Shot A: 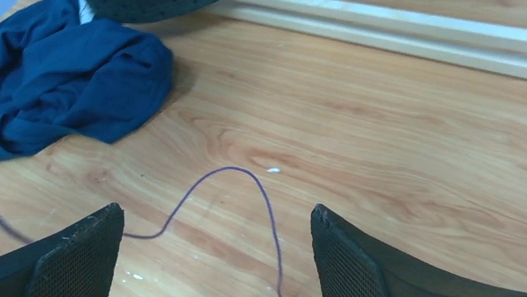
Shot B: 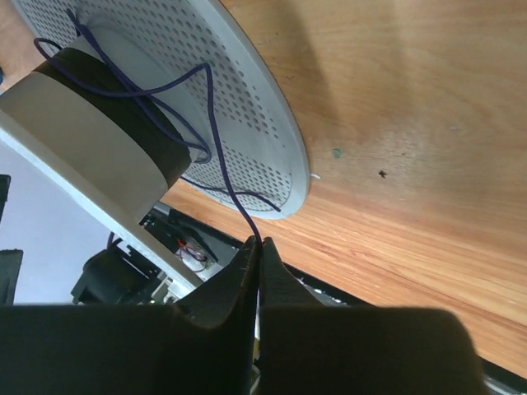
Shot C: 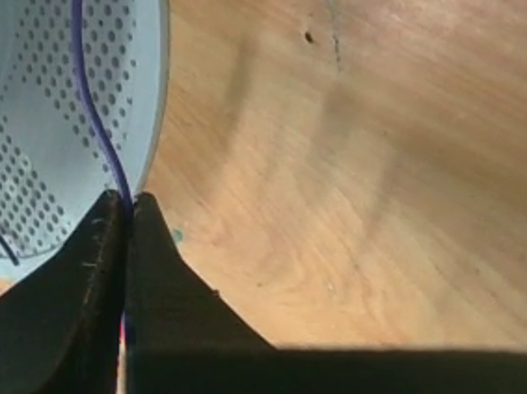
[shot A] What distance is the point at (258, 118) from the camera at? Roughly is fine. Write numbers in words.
Thirty-nine centimetres

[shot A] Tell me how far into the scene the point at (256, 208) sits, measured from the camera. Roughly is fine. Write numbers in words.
Thirty-four centimetres

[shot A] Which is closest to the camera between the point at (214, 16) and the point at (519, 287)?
The point at (519, 287)

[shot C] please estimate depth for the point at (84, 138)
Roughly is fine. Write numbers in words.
Twenty-two centimetres

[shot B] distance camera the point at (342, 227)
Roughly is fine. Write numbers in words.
Eighteen centimetres

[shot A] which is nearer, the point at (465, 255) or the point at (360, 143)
The point at (465, 255)

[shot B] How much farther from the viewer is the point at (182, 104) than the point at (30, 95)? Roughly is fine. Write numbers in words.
Two centimetres

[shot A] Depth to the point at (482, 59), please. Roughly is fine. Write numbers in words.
Thirty-six centimetres

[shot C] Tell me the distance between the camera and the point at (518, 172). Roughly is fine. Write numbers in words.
Fifteen centimetres

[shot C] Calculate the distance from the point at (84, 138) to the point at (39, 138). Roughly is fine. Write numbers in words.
Two centimetres

